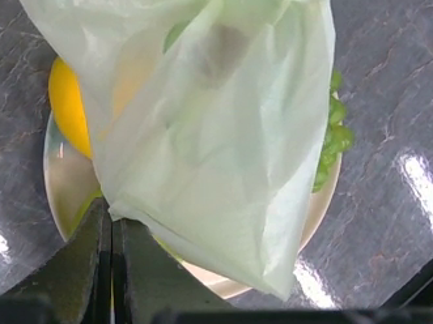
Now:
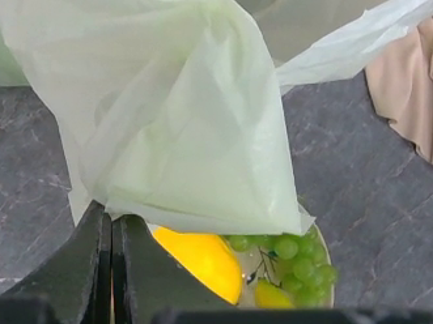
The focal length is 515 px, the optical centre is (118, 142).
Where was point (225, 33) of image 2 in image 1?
moved
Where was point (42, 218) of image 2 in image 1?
out of view
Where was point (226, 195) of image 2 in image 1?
moved
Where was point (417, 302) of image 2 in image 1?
[430, 164]
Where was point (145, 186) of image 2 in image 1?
moved
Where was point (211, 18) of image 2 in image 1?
moved
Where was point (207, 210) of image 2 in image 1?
moved
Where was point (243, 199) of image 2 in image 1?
moved
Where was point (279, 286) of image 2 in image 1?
hidden
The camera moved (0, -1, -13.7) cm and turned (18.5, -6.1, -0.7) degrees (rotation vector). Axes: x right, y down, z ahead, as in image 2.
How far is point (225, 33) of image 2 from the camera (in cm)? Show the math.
In image 1: it moved, so can't triangulate
Depth by eye ≈ 13.5 cm
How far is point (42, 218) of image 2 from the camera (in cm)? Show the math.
In image 1: out of view, so can't triangulate
Depth by eye ≈ 44.4 cm
